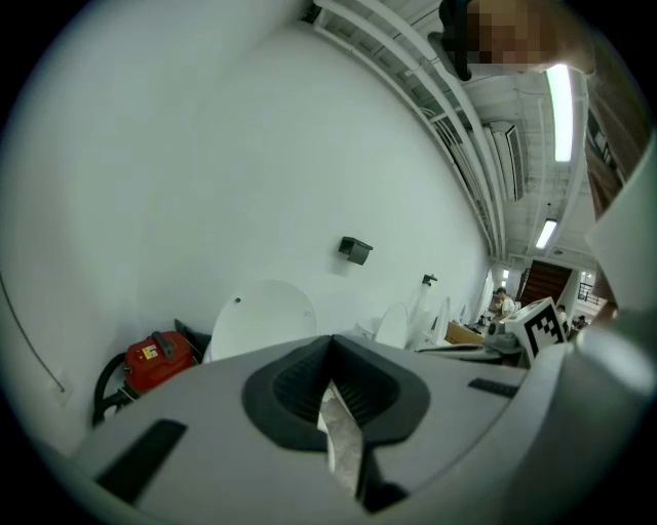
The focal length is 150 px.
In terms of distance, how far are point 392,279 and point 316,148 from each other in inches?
43.33

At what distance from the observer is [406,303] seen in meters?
1.406

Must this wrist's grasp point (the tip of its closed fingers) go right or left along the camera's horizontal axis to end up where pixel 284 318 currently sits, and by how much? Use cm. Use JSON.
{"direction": "left", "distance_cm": 15.8}

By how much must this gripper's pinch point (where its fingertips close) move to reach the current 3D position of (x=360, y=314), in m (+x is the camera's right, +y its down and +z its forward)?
(0.253, 0.349, 1.031)

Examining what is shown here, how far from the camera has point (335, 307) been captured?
1.020 meters

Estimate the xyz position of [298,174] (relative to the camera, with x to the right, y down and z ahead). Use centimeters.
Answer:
(-15.0, -46.1, 75.0)

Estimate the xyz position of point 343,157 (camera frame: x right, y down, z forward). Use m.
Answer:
(0.101, -0.638, 0.839)

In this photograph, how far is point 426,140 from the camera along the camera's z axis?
116.7 centimetres

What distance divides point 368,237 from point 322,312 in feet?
1.921

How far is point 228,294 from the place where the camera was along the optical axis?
0.706 meters

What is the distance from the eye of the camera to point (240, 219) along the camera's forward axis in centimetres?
67.6

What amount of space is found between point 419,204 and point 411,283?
74.2 cm

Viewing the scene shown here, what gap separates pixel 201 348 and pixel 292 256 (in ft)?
2.171

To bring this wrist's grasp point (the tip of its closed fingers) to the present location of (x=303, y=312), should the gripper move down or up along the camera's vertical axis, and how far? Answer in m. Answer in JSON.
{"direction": "down", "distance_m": 0.134}

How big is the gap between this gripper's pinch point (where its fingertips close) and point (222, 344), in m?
0.500

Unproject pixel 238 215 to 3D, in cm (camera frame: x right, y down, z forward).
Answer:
(-41.9, -22.0, 66.8)

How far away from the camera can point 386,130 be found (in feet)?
3.078

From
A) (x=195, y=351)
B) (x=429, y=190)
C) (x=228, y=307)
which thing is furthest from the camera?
(x=429, y=190)

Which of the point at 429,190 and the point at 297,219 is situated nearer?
the point at 297,219

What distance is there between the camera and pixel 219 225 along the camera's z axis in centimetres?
63.5

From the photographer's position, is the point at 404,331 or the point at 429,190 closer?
the point at 404,331

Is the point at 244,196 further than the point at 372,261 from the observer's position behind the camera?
No

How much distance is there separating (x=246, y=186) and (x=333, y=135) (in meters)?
0.590

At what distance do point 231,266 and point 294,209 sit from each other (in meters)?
0.427

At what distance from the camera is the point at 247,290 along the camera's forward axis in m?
0.464

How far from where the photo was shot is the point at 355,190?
92.0 cm

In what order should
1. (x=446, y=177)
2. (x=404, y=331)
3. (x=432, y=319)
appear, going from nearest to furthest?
1. (x=404, y=331)
2. (x=446, y=177)
3. (x=432, y=319)
